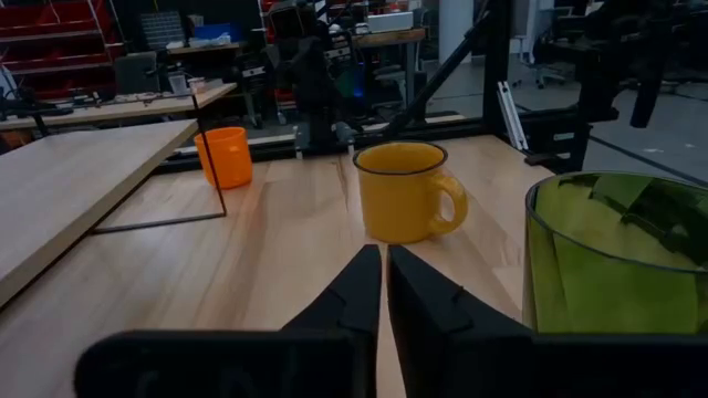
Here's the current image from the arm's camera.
Suppose a person claims the mug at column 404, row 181 is farther from the lens than the green tumbler. Is that person wrong or right?
Answer:
right
Drawing a vertical line through the green tumbler, how many of the mug and the green tumbler lie strictly to its left in the picture: none or one?
Answer:
one
Turned a quarter turn counterclockwise, would the green tumbler sit above the mug in the picture?
Answer:
yes
Starting a slow upward pan at the bottom of the picture, which would a viewer see before the other: the green tumbler or the handle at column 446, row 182?
Answer:
the green tumbler
Moving straight at a fixed speed, which of the mug or the green tumbler would take the camera fewer seconds to touch?
Answer:
the green tumbler
Which side of the handle is its far side from the gripper, left or right, as the camera sees it?
Answer:
right
